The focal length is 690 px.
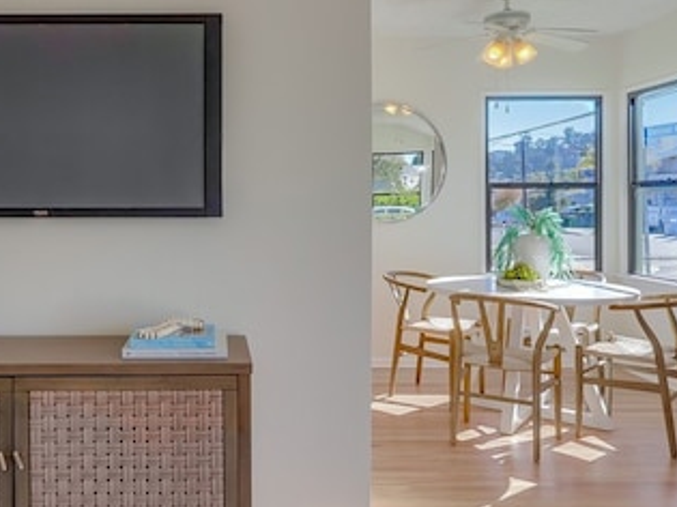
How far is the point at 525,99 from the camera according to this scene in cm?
528

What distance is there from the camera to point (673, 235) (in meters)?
4.97

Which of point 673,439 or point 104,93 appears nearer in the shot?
point 104,93

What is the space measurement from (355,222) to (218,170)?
1.66ft

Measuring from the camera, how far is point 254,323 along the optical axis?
239 cm

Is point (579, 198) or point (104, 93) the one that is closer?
point (104, 93)

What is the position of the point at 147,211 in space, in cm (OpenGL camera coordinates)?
(-65, 14, -226)

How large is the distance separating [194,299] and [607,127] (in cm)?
398

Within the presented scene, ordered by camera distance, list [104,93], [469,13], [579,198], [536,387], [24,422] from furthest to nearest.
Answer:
[579,198], [469,13], [536,387], [104,93], [24,422]

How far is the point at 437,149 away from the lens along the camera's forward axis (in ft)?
16.7

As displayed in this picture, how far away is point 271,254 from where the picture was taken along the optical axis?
2383 mm

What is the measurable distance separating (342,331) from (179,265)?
61 cm

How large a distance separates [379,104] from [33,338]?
340 centimetres

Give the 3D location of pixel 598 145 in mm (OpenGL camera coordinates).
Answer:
(1834, 805, -5393)

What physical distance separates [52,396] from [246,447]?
0.57m

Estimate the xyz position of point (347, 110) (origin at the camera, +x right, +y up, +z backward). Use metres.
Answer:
(0.02, 0.49, -2.37)

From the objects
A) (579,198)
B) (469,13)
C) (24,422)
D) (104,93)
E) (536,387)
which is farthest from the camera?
(579,198)

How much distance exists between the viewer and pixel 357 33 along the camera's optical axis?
2.36m

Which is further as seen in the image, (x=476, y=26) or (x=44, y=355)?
(x=476, y=26)

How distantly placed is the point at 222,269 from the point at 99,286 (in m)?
0.43

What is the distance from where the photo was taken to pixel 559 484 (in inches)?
125

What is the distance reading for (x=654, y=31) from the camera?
4.94m

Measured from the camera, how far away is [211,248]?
92.5 inches
